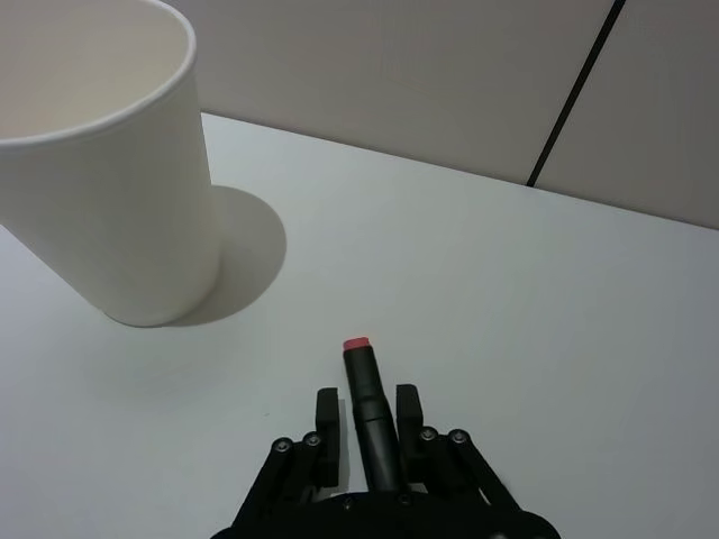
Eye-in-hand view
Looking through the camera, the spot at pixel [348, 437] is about 173 mm away.
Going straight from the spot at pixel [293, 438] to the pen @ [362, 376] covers 36 mm.
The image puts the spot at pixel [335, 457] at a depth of 142 mm.
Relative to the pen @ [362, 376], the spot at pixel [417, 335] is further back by 38 mm.
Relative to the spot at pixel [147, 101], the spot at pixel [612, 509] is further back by 50 mm.
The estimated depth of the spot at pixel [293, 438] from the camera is 167 mm.
